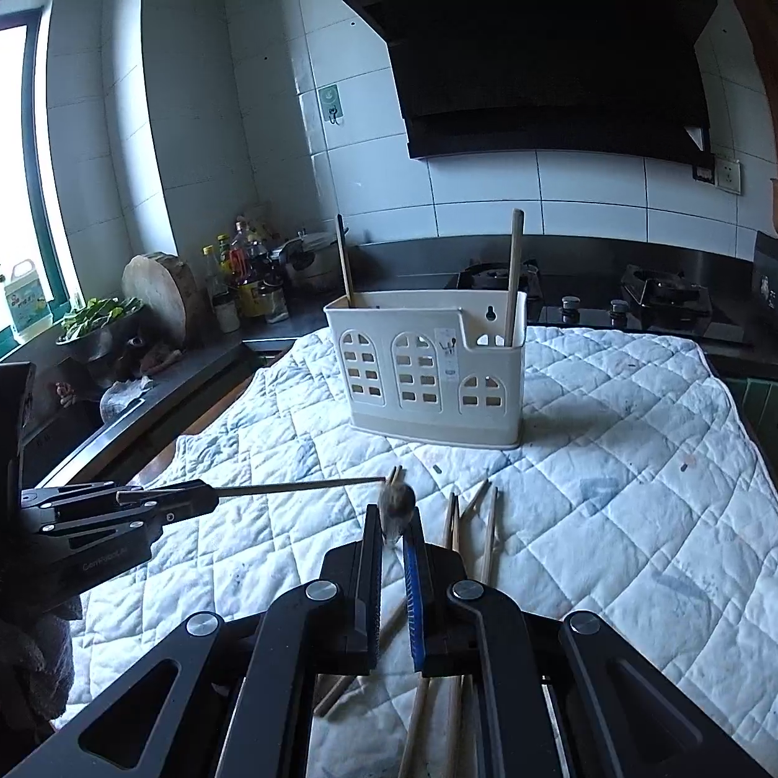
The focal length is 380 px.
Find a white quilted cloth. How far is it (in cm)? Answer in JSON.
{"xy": [641, 510], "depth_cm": 26.3}
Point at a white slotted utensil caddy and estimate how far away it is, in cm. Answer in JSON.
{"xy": [427, 365], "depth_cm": 34.4}
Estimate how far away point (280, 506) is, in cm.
34.6
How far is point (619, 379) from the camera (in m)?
0.432
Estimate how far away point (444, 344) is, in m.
0.324
